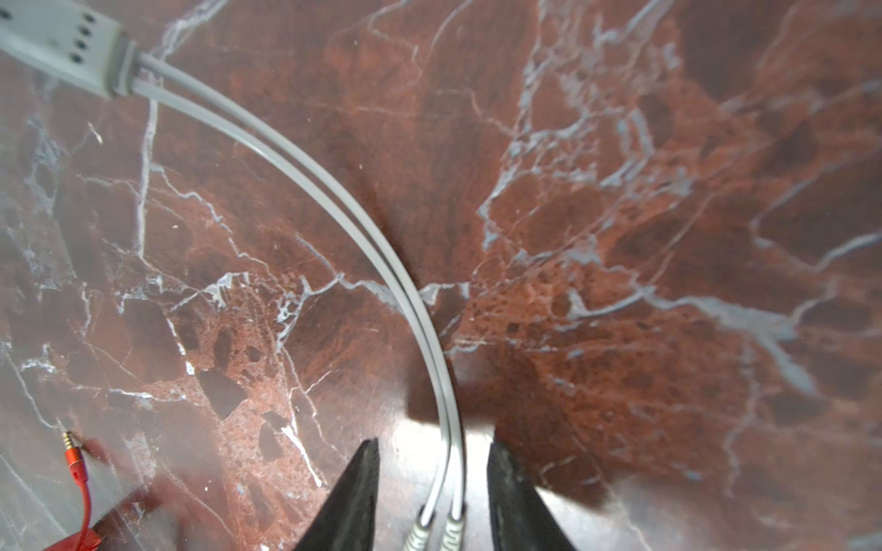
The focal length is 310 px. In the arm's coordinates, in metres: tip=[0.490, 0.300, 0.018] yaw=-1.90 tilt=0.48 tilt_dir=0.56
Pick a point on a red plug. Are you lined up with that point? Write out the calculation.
Red plug: at (74, 458)
Spot straight below the gripper: (437, 435)
Offset right in the image ≈ -0.247 m
Offset up in the image ≈ -0.075 m
Image right, in the arm's axes = (cos(yaw), sin(yaw)) = (cos(-1.90), sin(-1.90)) = (-0.323, -0.946)
Image up, in the arm's axes = (-sin(yaw), cos(yaw)) = (0.946, -0.323)
Move = offset right × image right + offset up × image up = -0.247 × (-0.323, -0.946) + (-0.075) × (0.946, -0.323) = (0.009, 0.258) m
New position = tip + move = (0.490, 0.300) + (0.009, 0.258) = (0.499, 0.558) m
Length of the move = √(0.009² + 0.258²) = 0.258 m
Lined up (within 0.02 m)? 0.258 ≥ 0.02, so no
